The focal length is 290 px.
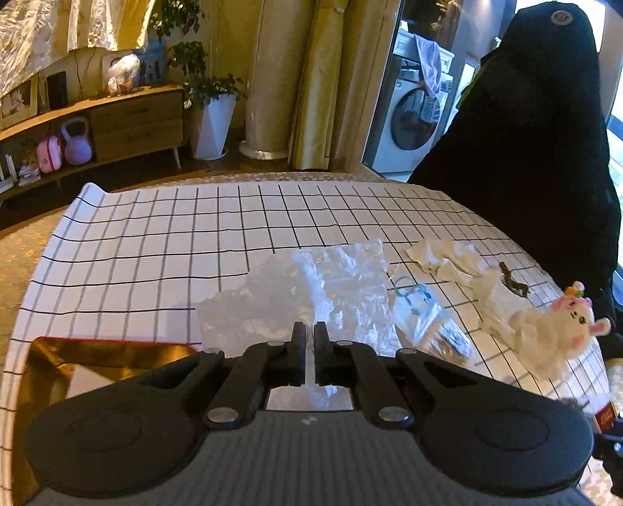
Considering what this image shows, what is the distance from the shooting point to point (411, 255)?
0.442 meters

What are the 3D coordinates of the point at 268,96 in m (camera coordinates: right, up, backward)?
(-0.226, 0.916, -1.450)

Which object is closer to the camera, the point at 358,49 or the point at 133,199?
the point at 133,199

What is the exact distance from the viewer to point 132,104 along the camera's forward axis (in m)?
1.109

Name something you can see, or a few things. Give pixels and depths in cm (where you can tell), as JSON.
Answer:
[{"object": "checked tablecloth", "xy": [156, 241], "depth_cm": 38.6}, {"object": "clear plastic bag", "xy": [335, 288]}, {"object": "dark-clad person", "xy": [525, 136], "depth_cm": 53.7}]

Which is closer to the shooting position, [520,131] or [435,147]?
[520,131]

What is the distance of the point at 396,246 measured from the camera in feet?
1.507

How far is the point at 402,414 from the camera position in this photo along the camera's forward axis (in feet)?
0.192

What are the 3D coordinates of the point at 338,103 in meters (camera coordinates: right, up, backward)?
(0.163, 0.871, -1.463)

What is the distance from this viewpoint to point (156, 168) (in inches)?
57.47

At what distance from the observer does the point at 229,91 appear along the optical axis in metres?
1.373

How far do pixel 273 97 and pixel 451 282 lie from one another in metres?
1.470

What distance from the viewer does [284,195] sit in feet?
1.709

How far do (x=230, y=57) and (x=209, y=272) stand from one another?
1599mm

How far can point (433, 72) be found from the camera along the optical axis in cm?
147.6

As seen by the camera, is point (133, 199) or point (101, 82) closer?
point (133, 199)

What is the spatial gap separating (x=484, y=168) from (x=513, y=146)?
0.345ft

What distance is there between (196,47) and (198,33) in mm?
91
